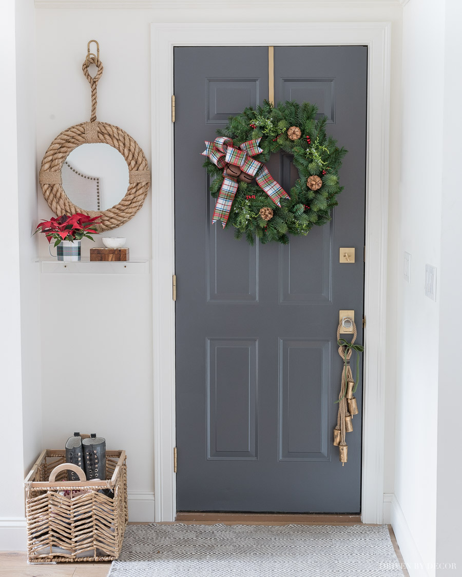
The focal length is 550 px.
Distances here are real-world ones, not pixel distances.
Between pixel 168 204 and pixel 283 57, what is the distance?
0.79 meters

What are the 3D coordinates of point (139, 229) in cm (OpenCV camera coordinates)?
(-40, -26, 240)

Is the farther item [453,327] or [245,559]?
[245,559]

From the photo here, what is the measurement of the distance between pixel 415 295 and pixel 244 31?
1300mm

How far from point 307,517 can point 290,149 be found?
1.63m

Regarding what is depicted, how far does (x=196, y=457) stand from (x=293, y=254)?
101 cm

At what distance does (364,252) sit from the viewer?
7.80 ft

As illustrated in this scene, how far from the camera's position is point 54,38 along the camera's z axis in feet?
7.62

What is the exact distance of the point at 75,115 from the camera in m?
2.36

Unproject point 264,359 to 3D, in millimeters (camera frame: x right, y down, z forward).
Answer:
(150, 315, 2426)

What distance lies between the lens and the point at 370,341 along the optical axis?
2398mm

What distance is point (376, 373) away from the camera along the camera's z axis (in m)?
2.40

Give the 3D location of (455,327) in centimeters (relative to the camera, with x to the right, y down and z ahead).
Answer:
(72, 13, 175)

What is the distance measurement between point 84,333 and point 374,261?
4.34 ft

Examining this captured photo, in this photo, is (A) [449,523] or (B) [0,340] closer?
(A) [449,523]

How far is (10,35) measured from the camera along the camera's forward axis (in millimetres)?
2113

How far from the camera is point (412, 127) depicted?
2076 millimetres

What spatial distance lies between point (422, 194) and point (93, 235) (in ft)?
4.51

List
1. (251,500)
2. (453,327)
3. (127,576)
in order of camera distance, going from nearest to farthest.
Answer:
(453,327) → (127,576) → (251,500)

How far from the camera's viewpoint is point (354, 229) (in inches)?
93.3

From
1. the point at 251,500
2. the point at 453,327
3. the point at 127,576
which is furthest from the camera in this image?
the point at 251,500

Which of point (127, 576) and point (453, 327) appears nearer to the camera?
point (453, 327)

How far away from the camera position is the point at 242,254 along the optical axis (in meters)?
2.40
